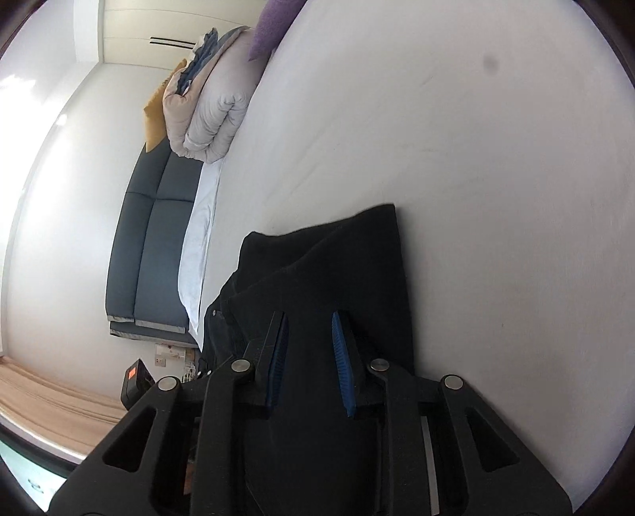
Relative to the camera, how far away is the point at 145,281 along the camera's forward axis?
4.581 ft

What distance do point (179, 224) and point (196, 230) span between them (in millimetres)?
438

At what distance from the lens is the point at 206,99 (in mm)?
818

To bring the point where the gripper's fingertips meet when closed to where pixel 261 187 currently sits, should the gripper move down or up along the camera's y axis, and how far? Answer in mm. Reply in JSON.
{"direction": "up", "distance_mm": 133}

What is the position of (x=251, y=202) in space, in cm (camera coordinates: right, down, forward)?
(-9.9, -8.2, 38.7)

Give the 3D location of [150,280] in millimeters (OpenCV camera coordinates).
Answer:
(-1114, 186, 1413)

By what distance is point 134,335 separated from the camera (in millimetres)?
1329

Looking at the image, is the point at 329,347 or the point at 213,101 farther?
the point at 213,101

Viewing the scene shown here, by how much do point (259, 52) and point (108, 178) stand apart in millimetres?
1676

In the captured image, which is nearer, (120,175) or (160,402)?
(160,402)

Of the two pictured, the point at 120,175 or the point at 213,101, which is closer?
the point at 213,101

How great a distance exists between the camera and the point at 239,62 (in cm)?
82.0

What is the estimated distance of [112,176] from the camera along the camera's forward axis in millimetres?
1472

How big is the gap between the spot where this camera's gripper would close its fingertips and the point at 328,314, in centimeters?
1.3

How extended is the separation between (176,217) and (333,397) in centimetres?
179.2

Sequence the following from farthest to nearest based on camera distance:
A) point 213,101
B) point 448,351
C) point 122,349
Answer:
point 122,349 > point 213,101 > point 448,351

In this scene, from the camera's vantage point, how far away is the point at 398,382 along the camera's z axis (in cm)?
6.5

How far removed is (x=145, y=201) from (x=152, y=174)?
23.4 centimetres

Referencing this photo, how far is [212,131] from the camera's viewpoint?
0.986 m

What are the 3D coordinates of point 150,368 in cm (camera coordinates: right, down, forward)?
(-122.8, 87.7, 140.4)

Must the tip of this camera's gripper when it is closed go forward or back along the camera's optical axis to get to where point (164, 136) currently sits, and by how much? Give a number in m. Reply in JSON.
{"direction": "forward", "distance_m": 0.936}

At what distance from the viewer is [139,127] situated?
5.271 ft

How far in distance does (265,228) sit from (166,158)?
1.849 metres

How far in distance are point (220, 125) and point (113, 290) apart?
133.0 centimetres

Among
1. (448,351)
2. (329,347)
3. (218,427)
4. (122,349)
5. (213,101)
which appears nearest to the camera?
(218,427)

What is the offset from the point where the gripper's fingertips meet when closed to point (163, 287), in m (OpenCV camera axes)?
(-1.011, 0.199, 1.308)

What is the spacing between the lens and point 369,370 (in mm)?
75
